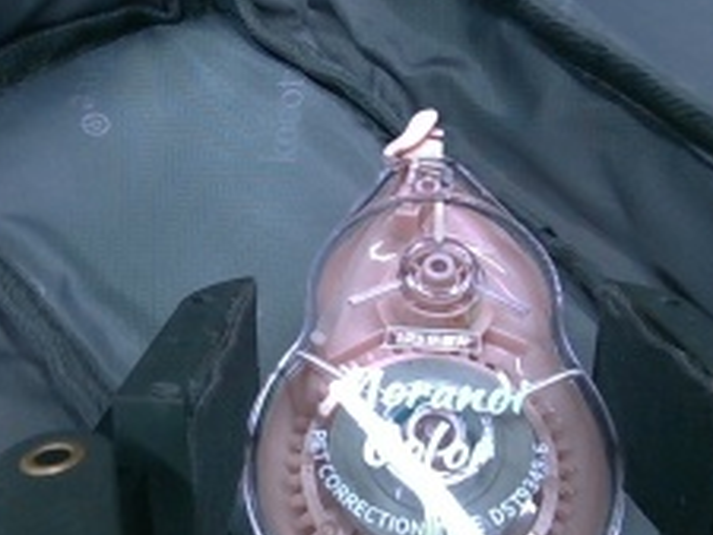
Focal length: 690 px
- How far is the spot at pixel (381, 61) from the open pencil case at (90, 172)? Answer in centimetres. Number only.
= 7.7
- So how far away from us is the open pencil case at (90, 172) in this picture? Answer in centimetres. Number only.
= 16.0
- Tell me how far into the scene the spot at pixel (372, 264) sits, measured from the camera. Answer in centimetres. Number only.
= 9.8
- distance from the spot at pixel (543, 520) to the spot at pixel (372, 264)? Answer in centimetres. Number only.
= 4.0
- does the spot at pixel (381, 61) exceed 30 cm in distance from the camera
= no
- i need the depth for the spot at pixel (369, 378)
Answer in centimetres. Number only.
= 8.3
